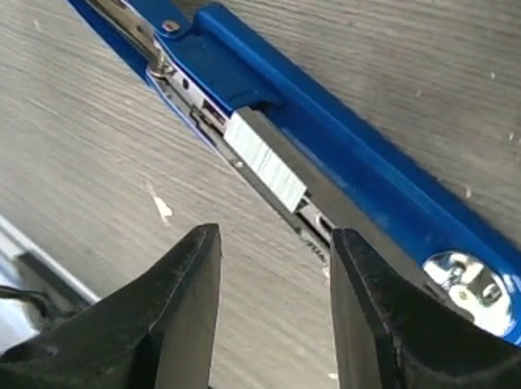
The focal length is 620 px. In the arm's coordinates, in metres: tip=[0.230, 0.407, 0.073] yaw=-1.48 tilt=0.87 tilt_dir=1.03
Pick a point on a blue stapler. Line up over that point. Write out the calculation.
Blue stapler: pixel (310, 157)
Going straight down, the gripper lands at: (394, 178)
Gap right in the picture ≈ -0.027 m
Gap up in the picture ≈ 0.001 m
Picture right, in the arm's axes = (cos(yaw), sin(yaw)) = (cos(-1.48), sin(-1.48)) = (0.091, -0.996)
Picture up, in the arm's axes = (-sin(yaw), cos(yaw)) = (0.996, 0.091)
Move = gap right * picture right + gap up * picture up = -0.027 * (0.091, -0.996) + 0.001 * (0.996, 0.091) = (-0.001, 0.027) m
Target = tip + move = (0.230, 0.407) + (-0.001, 0.027) = (0.229, 0.434) m
Distance to move = sqrt((-0.001)^2 + 0.027^2) = 0.027 m
Already lined up (within 0.02 m)? 0.027 >= 0.02, so no
